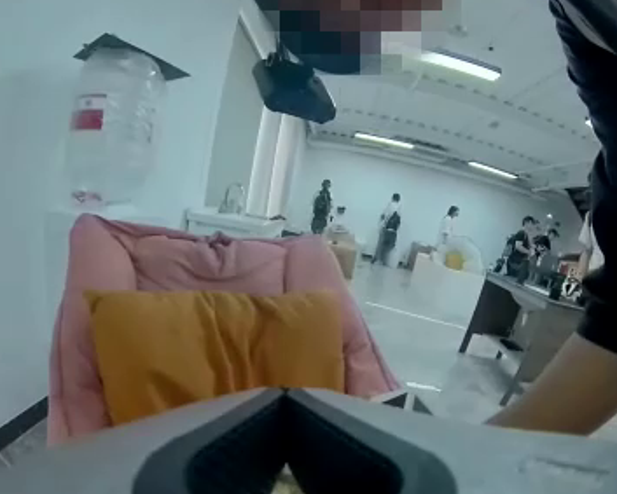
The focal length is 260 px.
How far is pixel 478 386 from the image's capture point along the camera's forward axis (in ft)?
5.456

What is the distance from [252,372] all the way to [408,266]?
4.998 metres

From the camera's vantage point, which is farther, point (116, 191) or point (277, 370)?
point (116, 191)

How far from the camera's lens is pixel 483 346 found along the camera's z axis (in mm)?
2328

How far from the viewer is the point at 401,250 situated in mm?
4955

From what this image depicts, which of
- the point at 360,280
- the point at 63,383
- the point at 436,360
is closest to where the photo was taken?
the point at 63,383

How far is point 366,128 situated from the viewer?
4.409 m

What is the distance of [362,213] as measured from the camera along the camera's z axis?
4.881 meters

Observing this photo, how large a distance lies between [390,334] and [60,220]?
8.031ft

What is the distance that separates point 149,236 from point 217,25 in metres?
1.634

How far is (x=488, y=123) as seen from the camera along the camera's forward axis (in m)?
3.461

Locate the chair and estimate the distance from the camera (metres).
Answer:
(205, 264), 0.527 metres

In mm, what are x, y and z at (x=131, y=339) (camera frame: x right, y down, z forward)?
(-238, 126, 298)

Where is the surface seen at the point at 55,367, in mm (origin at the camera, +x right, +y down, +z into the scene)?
(-351, 168, 249)

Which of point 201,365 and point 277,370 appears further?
point 277,370

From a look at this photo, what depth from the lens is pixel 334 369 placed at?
0.496m

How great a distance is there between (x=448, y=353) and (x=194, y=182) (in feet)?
7.963

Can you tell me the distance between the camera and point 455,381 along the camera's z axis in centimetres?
170.8
